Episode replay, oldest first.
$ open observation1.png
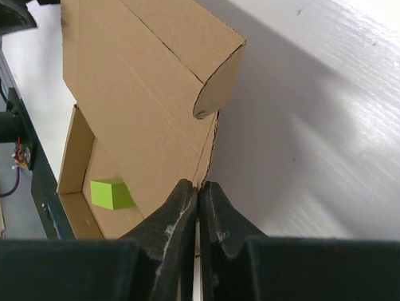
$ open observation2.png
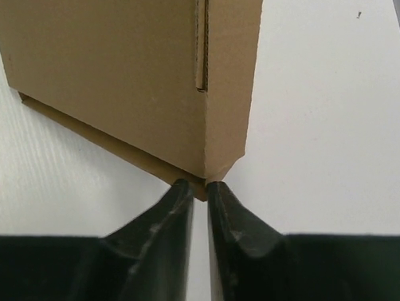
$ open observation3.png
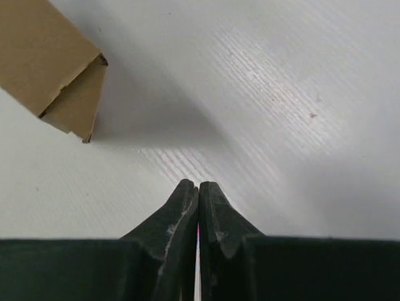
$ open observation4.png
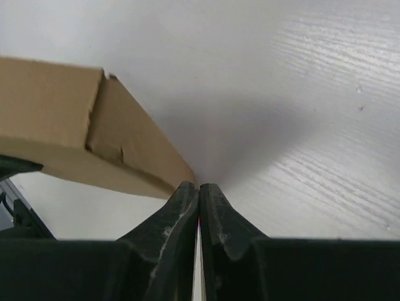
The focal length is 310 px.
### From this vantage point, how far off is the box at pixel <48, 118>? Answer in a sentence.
The distance from the camera to the box at pixel <48, 118> is 12.2 centimeters.

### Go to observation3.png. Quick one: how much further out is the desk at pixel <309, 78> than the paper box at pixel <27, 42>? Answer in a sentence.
The desk at pixel <309, 78> is more remote from the camera than the paper box at pixel <27, 42> by 12.4 centimeters.

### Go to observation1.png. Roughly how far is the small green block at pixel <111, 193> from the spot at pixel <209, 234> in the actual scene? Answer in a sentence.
The spot at pixel <209, 234> lies at a distance from the small green block at pixel <111, 193> of about 22.0 centimeters.

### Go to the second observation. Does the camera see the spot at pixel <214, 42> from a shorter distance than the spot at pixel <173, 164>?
Yes.

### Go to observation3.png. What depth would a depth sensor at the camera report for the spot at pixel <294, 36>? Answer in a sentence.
The depth of the spot at pixel <294, 36> is 23.2 centimeters.

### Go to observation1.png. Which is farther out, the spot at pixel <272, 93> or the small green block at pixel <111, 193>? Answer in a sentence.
For the spot at pixel <272, 93> versus the small green block at pixel <111, 193>, the deeper object is the small green block at pixel <111, 193>.

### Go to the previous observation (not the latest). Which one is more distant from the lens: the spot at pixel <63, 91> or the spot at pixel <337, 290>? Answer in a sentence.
As for the spot at pixel <63, 91> and the spot at pixel <337, 290>, the farther away is the spot at pixel <63, 91>.

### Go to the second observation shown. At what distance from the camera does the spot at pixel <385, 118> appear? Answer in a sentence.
The distance between the camera and the spot at pixel <385, 118> comes out to 40.1 centimeters.

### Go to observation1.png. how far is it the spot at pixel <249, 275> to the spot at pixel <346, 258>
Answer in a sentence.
The actual distance between the spot at pixel <249, 275> and the spot at pixel <346, 258> is close to 1.0 centimeters.

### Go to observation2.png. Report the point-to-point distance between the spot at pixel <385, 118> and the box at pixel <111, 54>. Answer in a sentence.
A string stretched from the spot at pixel <385, 118> to the box at pixel <111, 54> would measure 38.0 centimeters.

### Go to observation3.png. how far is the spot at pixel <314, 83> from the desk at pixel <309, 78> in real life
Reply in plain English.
Straight-line distance, the desk at pixel <309, 78> to the spot at pixel <314, 83>: 0.5 centimeters.

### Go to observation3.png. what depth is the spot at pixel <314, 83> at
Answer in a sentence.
The z-distance from the camera to the spot at pixel <314, 83> is 22.5 centimeters.

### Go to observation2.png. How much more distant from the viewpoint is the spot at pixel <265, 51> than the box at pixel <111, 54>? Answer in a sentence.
The depth offset of the spot at pixel <265, 51> relative to the box at pixel <111, 54> is 19.7 centimeters.

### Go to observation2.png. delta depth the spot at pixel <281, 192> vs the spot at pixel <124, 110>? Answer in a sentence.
The spot at pixel <281, 192> is more remote from the camera than the spot at pixel <124, 110> by 18.2 centimeters.

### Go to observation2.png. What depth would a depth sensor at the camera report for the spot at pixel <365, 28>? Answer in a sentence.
Along the camera's viewing axis, the spot at pixel <365, 28> is 40.1 centimeters out.

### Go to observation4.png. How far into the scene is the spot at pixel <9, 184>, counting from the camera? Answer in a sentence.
The distance from the camera to the spot at pixel <9, 184> is 68.9 centimeters.

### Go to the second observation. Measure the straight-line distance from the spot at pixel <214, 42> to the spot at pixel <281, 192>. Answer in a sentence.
The distance separating the spot at pixel <214, 42> and the spot at pixel <281, 192> is roughly 25.7 centimeters.

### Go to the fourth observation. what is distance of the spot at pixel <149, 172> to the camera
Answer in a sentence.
From the lens, the spot at pixel <149, 172> is about 17.9 centimeters away.

